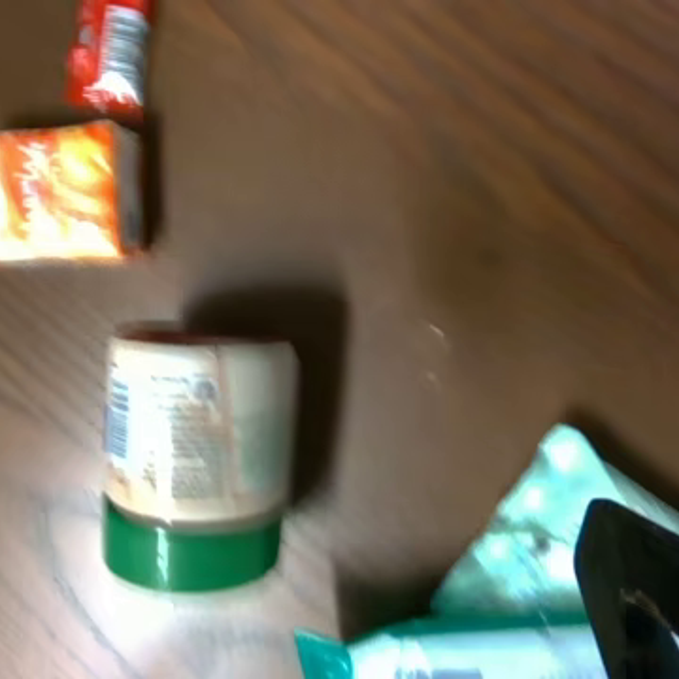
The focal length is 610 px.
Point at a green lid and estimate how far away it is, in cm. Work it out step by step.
Pixel: (170, 559)
Edge pixels: (103, 541), (276, 561)
Apparent size = √((276 - 103)² + (561 - 541)²) = 174 px
Real size ≈ 6.0 cm
Distance = focal length × real size / apparent size = 610 × 6.0 / 174 = 21.0 cm
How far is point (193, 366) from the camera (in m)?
0.190
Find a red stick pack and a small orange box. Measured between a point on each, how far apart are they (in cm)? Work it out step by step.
Red stick pack: pixel (106, 59), depth ≈ 25.2 cm
Small orange box: pixel (48, 197), depth ≈ 23.7 cm
Difference in the image plane ≈ 6.3 cm
Depth difference = 25.2 - 23.7 = 1.5 cm
Distance = √(difference in the image plane² + depth difference²) = √(6.3² + 1.5²) = 6.5 cm
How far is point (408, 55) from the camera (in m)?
0.235
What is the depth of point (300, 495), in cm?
25.2
